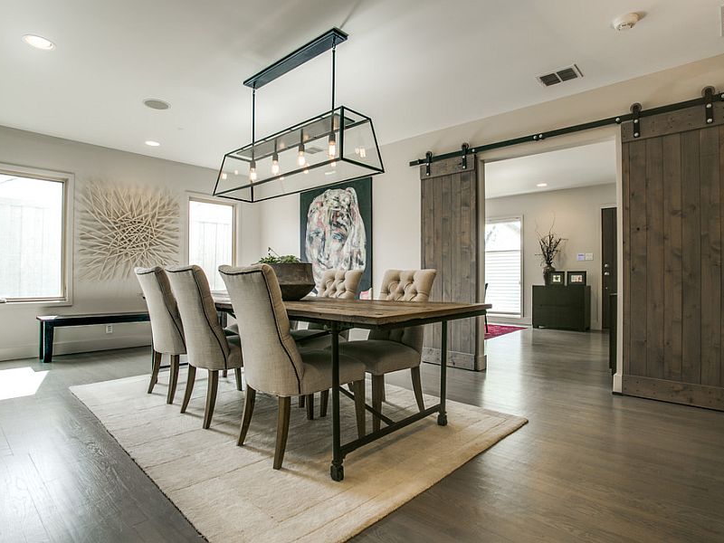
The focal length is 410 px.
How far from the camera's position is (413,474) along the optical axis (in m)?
1.96

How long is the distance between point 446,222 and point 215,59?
264 cm

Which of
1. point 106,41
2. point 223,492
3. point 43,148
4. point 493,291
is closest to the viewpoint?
point 223,492

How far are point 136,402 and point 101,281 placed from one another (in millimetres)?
2966

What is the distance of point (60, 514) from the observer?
1.67 m

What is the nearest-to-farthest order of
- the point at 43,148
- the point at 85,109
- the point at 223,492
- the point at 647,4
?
the point at 223,492 < the point at 647,4 < the point at 85,109 < the point at 43,148

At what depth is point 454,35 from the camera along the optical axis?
9.06 feet

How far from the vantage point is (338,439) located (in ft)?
6.33

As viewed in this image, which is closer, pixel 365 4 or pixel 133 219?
pixel 365 4

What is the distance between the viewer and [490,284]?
8.61 meters

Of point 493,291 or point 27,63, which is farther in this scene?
point 493,291

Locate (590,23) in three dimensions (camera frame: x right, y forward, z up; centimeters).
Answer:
(145, 260, 157)

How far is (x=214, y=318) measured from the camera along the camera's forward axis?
261 centimetres

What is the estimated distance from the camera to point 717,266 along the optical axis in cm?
291

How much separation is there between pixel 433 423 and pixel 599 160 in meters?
4.91

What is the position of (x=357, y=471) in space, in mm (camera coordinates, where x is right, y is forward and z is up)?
(-22, 1996, -967)

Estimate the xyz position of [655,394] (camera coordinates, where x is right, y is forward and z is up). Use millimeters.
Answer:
(2260, 3134, -943)

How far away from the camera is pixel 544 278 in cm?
772

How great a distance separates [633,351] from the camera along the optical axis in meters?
3.26

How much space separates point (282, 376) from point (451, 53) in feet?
8.29

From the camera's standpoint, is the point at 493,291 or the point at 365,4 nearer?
the point at 365,4

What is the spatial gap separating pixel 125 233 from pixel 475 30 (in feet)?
16.4

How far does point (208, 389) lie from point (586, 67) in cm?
358
